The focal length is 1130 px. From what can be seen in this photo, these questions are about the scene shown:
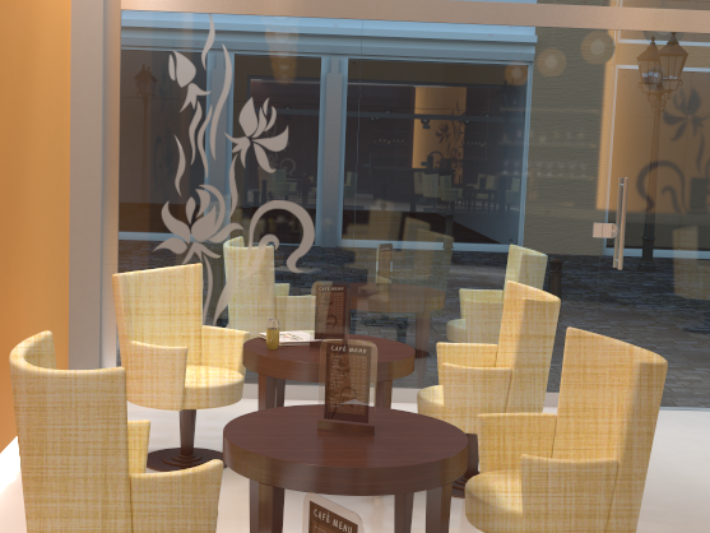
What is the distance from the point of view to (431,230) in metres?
7.46

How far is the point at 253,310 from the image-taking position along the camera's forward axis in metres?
7.44

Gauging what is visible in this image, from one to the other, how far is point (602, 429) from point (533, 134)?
11.3ft

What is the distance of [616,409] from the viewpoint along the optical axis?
428cm

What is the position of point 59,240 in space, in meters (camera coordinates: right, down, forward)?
(-1.82, -0.16, 6.92)

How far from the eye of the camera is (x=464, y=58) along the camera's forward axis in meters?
7.35

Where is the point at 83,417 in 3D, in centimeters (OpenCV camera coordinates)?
(-81, 45, 334)

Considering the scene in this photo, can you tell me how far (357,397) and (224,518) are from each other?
1409 millimetres

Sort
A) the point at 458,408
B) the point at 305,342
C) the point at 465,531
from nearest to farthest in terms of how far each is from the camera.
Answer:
the point at 465,531 → the point at 458,408 → the point at 305,342

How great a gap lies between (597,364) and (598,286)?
10.7 ft

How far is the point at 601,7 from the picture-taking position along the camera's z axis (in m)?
7.35

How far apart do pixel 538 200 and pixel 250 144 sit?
192 cm

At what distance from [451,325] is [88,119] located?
2715mm

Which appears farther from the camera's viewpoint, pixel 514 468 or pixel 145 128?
pixel 145 128

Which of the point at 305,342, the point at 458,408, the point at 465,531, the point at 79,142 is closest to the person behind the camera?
the point at 465,531

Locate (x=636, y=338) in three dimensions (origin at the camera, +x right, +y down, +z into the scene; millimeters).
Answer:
(1885, 484, 7614)

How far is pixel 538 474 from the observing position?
149 inches

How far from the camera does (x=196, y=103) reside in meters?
7.28

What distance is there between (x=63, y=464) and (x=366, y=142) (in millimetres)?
4323

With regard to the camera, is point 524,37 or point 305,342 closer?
point 305,342

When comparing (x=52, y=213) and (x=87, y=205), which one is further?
(x=87, y=205)

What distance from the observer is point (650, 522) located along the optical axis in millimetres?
5296

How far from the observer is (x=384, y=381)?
5.39 meters
